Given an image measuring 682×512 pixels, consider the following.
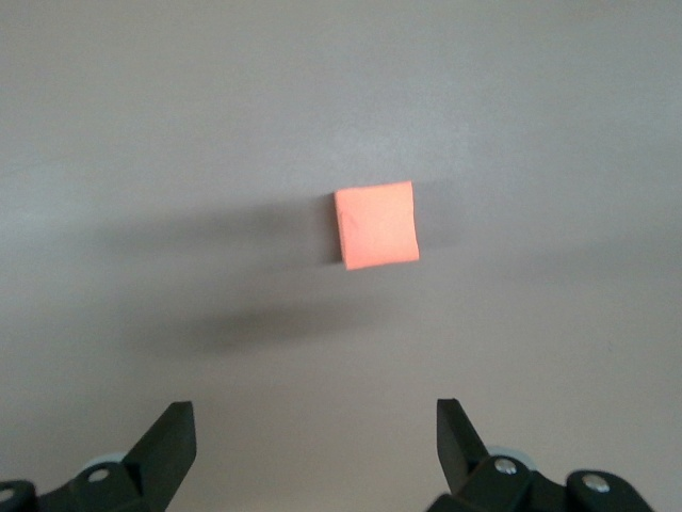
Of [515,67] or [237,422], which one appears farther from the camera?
[237,422]

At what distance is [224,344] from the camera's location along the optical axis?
1.261ft

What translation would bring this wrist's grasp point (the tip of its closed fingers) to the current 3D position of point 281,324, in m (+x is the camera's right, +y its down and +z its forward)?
(-0.047, 0.003, 0.222)

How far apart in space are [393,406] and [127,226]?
0.981ft

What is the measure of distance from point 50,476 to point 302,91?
1.405 feet

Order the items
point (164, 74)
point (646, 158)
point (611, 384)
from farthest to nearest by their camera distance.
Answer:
point (611, 384), point (646, 158), point (164, 74)

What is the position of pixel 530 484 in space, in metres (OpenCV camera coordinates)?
(0.045, 0.055, 0.099)

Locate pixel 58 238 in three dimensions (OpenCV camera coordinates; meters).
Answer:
(-0.252, -0.017, 0.361)

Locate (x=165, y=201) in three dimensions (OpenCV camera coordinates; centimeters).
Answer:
(-15.7, -5.0, 36.2)

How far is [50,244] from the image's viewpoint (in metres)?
0.361

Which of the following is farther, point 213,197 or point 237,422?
point 237,422

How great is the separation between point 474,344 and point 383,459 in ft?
0.480

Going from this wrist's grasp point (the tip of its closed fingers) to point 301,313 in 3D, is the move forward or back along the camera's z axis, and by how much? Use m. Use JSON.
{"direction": "forward", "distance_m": 0.221}

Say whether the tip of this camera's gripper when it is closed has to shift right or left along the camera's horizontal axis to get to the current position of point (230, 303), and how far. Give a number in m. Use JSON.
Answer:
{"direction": "left", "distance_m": 0.093}

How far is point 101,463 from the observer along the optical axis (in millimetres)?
108

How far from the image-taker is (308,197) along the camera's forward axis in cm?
37.1

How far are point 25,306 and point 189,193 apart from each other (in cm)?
18.1

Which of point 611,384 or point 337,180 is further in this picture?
point 611,384

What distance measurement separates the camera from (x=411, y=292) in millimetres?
388

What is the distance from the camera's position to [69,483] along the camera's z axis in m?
0.102

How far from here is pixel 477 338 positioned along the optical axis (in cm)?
39.8

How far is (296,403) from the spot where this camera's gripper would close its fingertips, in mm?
248

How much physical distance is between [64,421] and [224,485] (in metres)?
0.161

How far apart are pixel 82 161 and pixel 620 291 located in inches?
20.20

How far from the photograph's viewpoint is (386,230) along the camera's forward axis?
0.332 m

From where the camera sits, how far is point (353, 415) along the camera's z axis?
401 mm

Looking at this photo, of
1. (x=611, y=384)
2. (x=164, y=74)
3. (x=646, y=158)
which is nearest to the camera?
(x=164, y=74)
